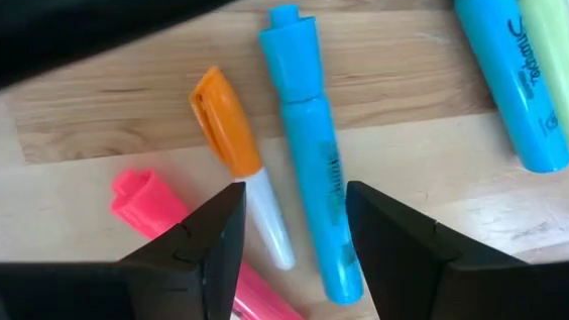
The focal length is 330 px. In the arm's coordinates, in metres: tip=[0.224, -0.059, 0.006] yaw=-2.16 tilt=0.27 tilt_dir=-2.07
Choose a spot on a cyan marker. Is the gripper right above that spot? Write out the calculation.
Cyan marker: at (310, 148)
Where the gripper would land: (280, 172)
Error right in the picture ≈ 0.006 m
Error up in the picture ≈ 0.015 m
Picture right, in the arm's axes = (cos(yaw), sin(yaw)) = (cos(-2.16), sin(-2.16)) = (-0.556, -0.831)
Picture up, in the arm's axes = (-sin(yaw), cos(yaw)) = (0.831, -0.556)
Move = error right × picture right + error up × picture up = 0.006 × (-0.556, -0.831) + 0.015 × (0.831, -0.556) = (0.009, -0.013) m
Goal = tip + move = (0.224, -0.059) + (0.009, -0.013) = (0.233, -0.072) m
Length of the move = √(0.009² + (-0.013)²) = 0.016 m
Lined up (within 0.02 m)? 0.016 < 0.02, so yes
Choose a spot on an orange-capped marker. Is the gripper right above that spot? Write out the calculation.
Orange-capped marker: at (237, 153)
Where the gripper would land: (280, 172)
Error right in the picture ≈ -0.019 m
Error up in the picture ≈ 0.015 m
Picture right, in the arm's axes = (cos(yaw), sin(yaw)) = (cos(-2.16), sin(-2.16)) = (-0.556, -0.831)
Picture up, in the arm's axes = (-sin(yaw), cos(yaw)) = (0.831, -0.556)
Move = error right × picture right + error up × picture up = -0.019 × (-0.556, -0.831) + 0.015 × (0.831, -0.556) = (0.023, 0.007) m
Goal = tip + move = (0.224, -0.059) + (0.023, 0.007) = (0.247, -0.052) m
Length of the move = √(0.023² + 0.007²) = 0.024 m
Lined up (within 0.02 m)? 0.024 ≥ 0.02, so no
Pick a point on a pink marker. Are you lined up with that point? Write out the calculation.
Pink marker: at (162, 213)
Where the gripper would land: (280, 172)
Error right in the picture ≈ -0.046 m
Error up in the picture ≈ -0.007 m
Picture right, in the arm's axes = (cos(yaw), sin(yaw)) = (cos(-2.16), sin(-2.16)) = (-0.556, -0.831)
Picture up, in the arm's axes = (-sin(yaw), cos(yaw)) = (0.831, -0.556)
Move = error right × picture right + error up × picture up = -0.046 × (-0.556, -0.831) + (-0.007) × (0.831, -0.556) = (0.020, 0.042) m
Goal = tip + move = (0.224, -0.059) + (0.020, 0.042) = (0.244, -0.017) m
Length of the move = √(0.020² + 0.042²) = 0.047 m
Lined up (within 0.02 m)? 0.047 ≥ 0.02, so no
